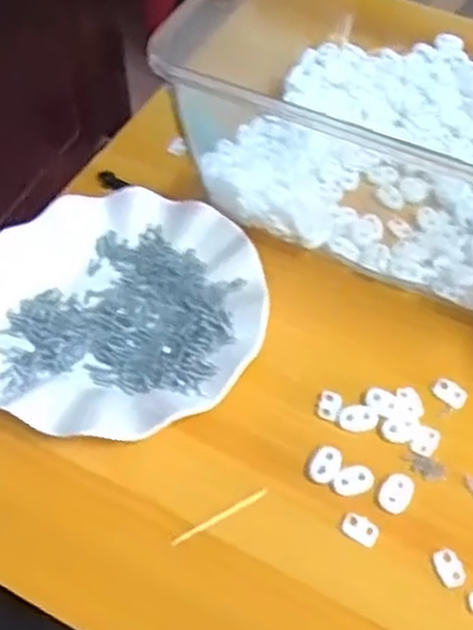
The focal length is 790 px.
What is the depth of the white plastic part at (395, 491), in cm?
44.0
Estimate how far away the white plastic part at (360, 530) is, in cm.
43.0
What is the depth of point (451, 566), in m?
0.415
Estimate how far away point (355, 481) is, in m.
0.442
